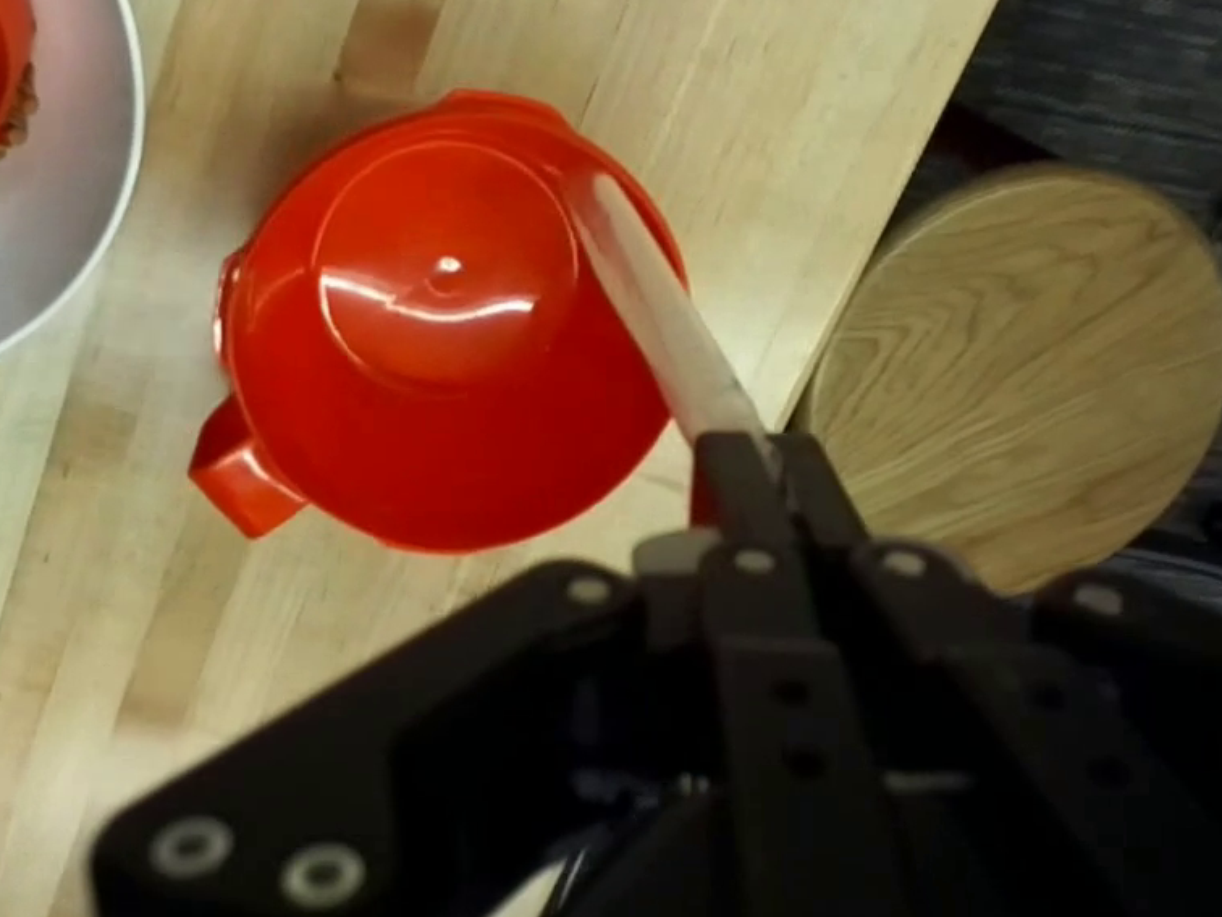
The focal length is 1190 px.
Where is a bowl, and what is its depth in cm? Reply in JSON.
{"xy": [442, 476], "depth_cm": 41.7}
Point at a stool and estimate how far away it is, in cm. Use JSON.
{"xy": [1023, 380], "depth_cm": 83.6}
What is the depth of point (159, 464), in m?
0.437
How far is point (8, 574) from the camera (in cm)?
44.4
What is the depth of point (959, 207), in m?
0.778
